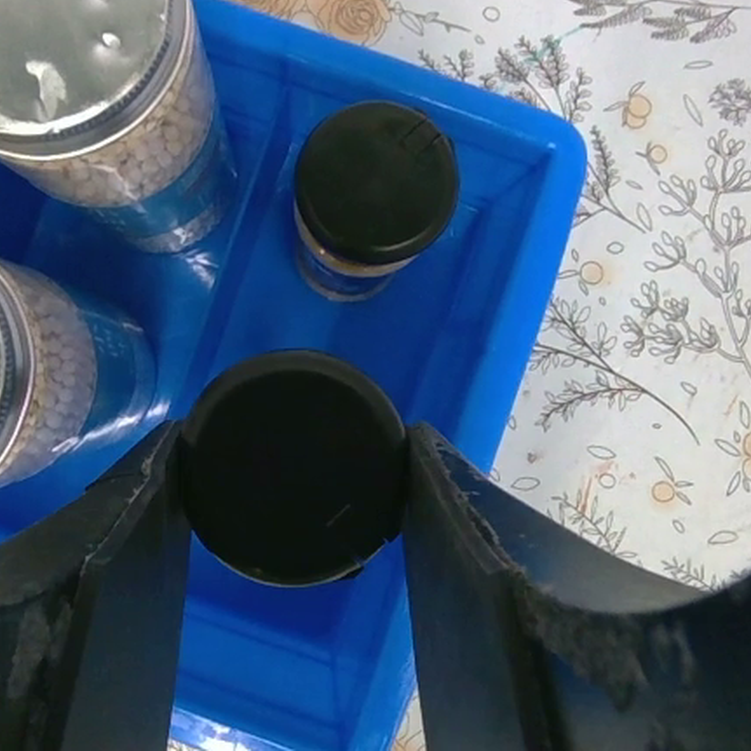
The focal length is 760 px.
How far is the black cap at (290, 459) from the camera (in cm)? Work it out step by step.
True span ≈ 4.1 cm
Edges: (290, 351), (290, 586)
Span in the image = 586 - 351 = 235 px
Depth = focal length * true span / span in the image = 760 * 4.1 / 235 = 13.3 cm
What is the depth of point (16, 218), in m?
0.27
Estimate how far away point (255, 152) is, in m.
0.26
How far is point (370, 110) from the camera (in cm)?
18.7
